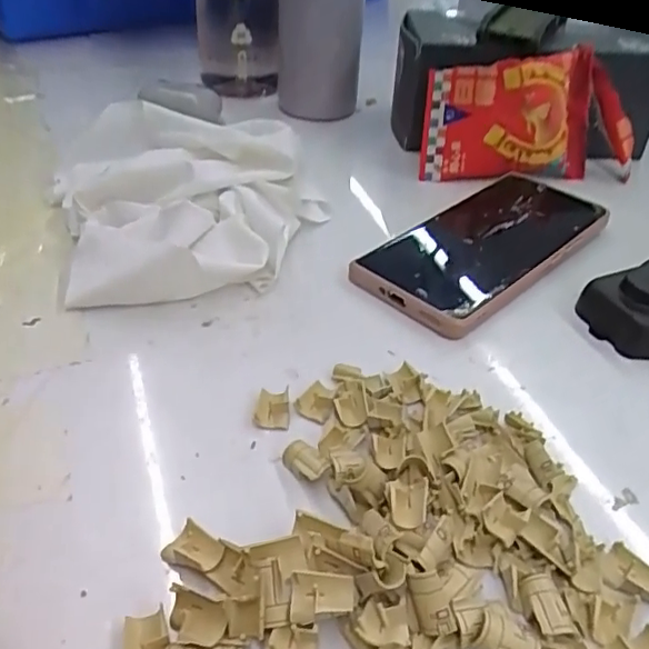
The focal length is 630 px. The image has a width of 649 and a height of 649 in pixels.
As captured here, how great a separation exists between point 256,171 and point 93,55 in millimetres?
361

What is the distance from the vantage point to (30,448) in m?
0.25

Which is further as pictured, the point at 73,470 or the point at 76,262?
the point at 76,262

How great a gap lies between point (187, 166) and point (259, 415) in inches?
7.01

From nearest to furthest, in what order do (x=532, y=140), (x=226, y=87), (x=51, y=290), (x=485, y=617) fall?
(x=485, y=617) < (x=51, y=290) < (x=532, y=140) < (x=226, y=87)

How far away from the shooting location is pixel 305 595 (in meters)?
0.20

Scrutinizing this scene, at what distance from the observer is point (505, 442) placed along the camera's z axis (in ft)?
0.84

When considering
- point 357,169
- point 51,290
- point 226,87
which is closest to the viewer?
point 51,290

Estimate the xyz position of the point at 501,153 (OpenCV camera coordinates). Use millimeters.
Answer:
(121, -116, 432)

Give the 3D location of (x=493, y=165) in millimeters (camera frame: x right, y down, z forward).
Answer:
(116, -109, 435)

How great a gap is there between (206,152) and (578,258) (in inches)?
9.11

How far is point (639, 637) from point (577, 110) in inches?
13.76

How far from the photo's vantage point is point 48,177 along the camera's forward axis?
1.370 feet

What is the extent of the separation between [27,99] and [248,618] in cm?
49.7

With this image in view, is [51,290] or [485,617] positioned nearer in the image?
[485,617]

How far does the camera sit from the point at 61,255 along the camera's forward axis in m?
0.35

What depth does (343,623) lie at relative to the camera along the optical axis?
0.641 feet

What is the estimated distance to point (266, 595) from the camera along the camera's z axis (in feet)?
0.64

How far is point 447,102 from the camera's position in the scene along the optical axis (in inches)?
16.81

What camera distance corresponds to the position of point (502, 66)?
408 mm

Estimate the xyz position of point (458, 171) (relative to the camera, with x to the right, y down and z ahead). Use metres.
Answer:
(0.092, -0.105, 0.437)

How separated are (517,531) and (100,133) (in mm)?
378

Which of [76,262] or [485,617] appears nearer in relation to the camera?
[485,617]
